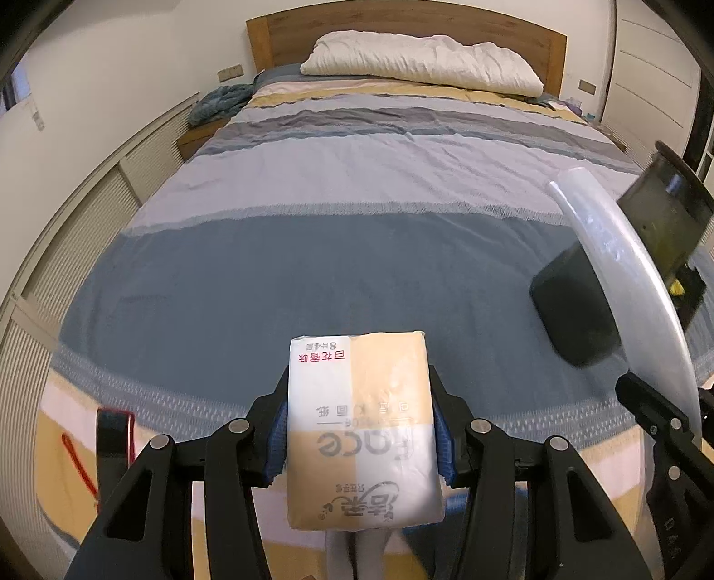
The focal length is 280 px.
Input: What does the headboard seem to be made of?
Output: The headboard seems to be made of wood.
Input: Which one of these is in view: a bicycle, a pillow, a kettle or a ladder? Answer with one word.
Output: Pillow
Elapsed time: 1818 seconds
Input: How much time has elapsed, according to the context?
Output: The elapsed time is 1818 seconds.
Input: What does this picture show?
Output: A black gripper holds an upside-down white and pale orange package in front of a bed with striped bedding, with a dark container off to the right.
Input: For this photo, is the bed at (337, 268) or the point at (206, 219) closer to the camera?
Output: the bed at (337, 268)
